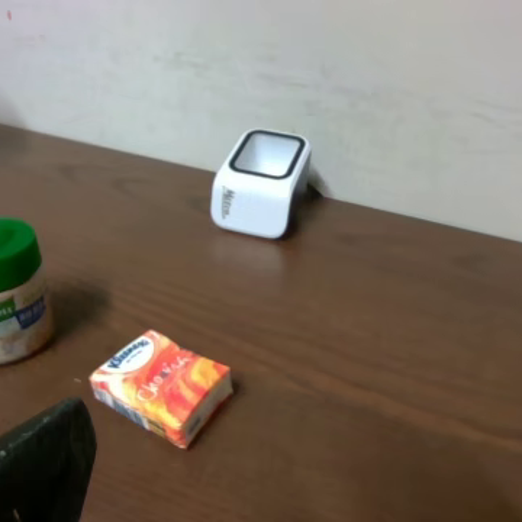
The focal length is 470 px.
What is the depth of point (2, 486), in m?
0.07
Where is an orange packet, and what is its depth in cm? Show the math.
Position in the image: (158, 383)
Opposite edges: (112, 357), (214, 412)
Apparent size = sqrt((214 - 112)^2 + (412 - 357)^2) = 116 px
Physical size ≈ 7.4 cm
Depth = focal length * physical size / apparent size = 470 * 7.4 / 116 = 30.0 cm
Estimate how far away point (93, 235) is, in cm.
48.4
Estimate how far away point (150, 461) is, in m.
0.27
